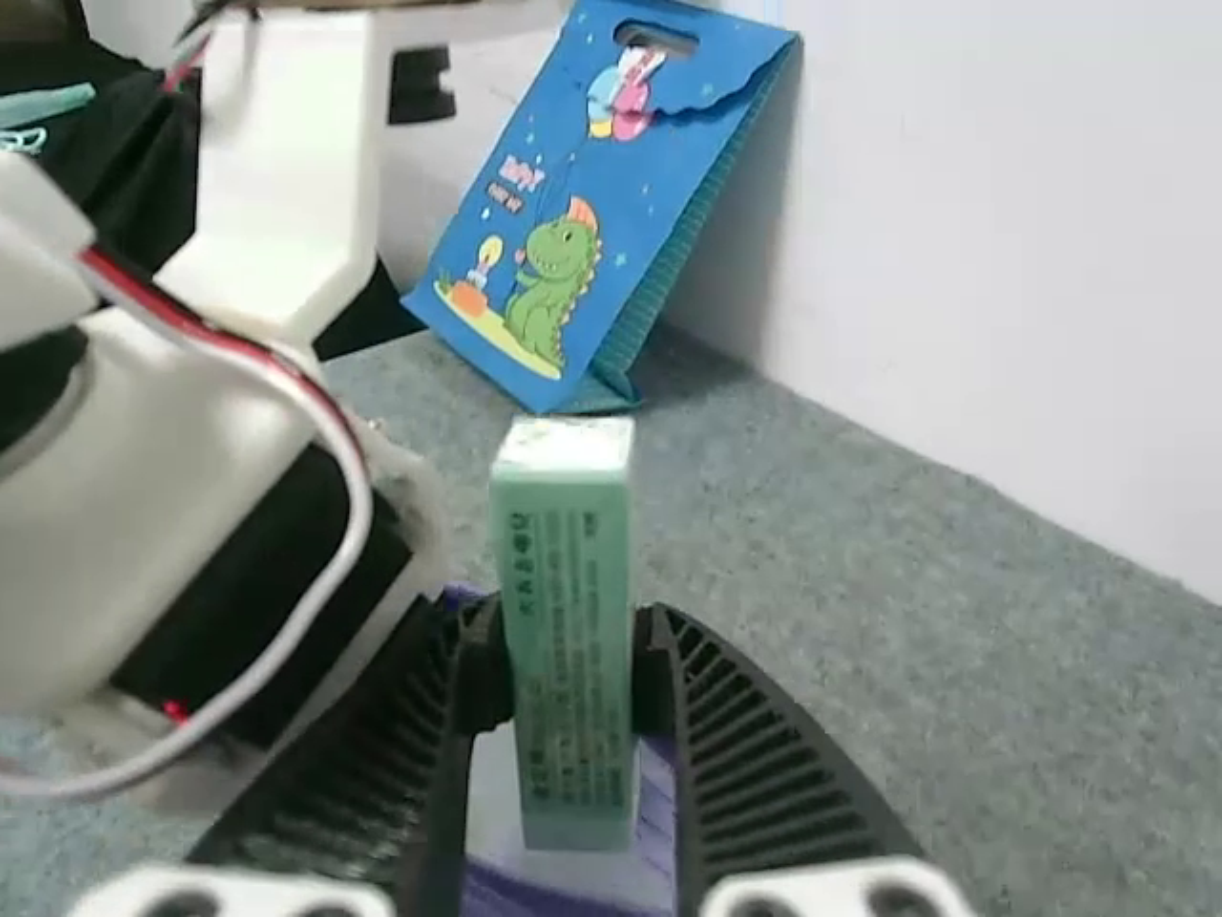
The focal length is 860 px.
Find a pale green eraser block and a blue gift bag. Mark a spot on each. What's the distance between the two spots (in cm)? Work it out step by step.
Pale green eraser block: at (562, 516), depth ≈ 10.8 cm
Blue gift bag: at (592, 213), depth ≈ 55.5 cm
Gap across the image ≈ 16.7 cm
Depth gap = 55.5 − 10.8 = 44.7 cm
Straight-line distance = √(gap across the image² + depth gap²) = √(16.7² + 44.7²) = 47.7 cm
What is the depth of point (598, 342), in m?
0.53
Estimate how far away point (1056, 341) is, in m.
0.44
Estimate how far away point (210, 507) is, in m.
0.10
